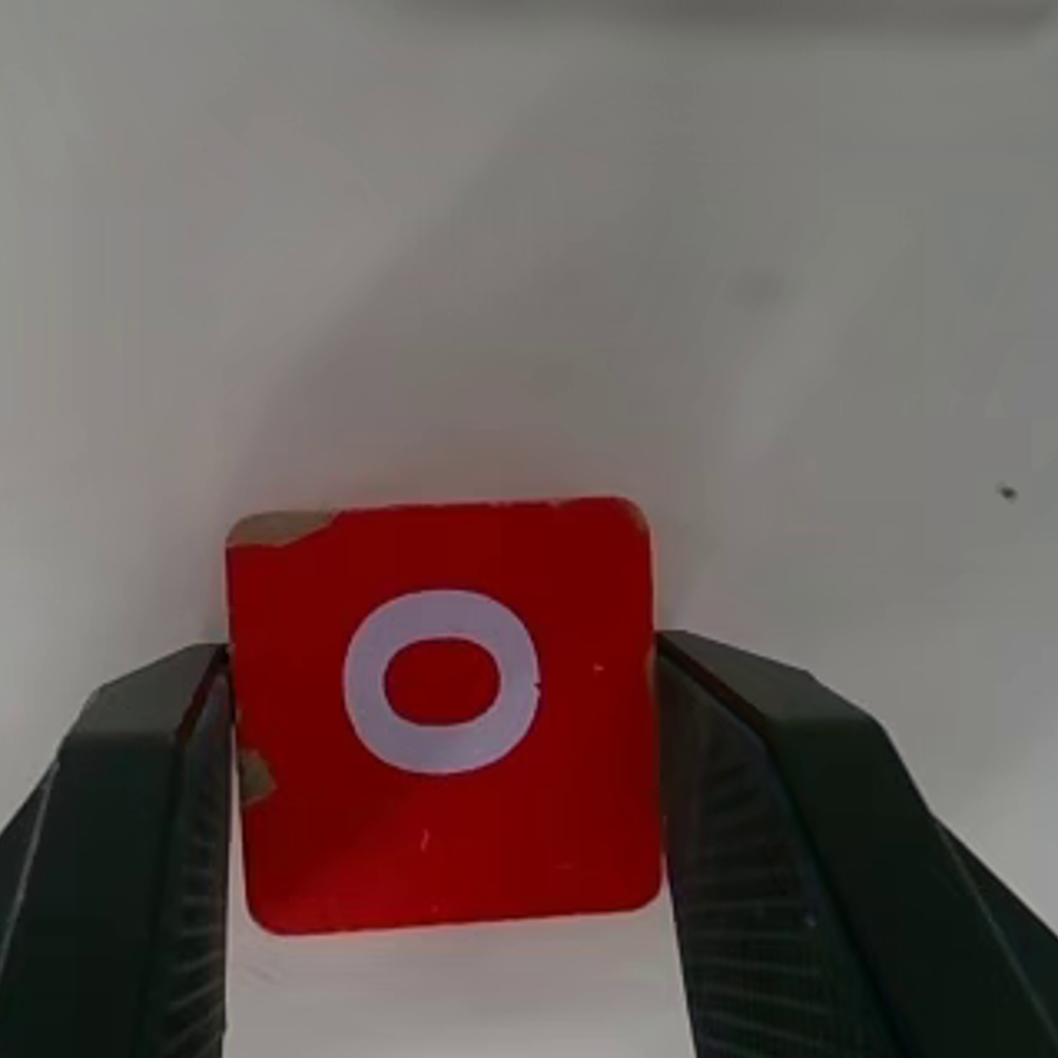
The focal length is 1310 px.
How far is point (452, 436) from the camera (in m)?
0.11
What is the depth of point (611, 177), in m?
0.10
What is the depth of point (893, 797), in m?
0.07
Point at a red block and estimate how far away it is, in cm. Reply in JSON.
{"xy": [442, 661], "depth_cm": 9.5}
